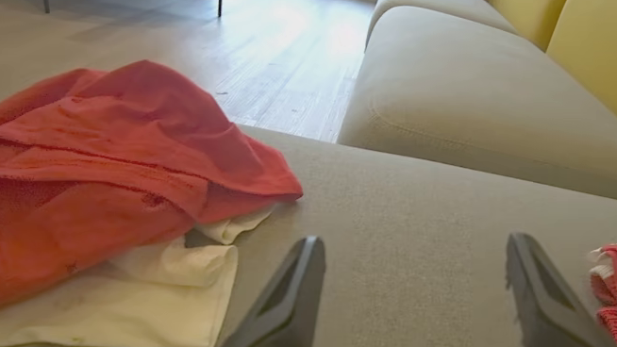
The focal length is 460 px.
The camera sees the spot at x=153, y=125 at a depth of 31.1 centimetres.
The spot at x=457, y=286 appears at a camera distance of 29.4 centimetres.
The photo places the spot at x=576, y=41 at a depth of 126.7 centimetres.
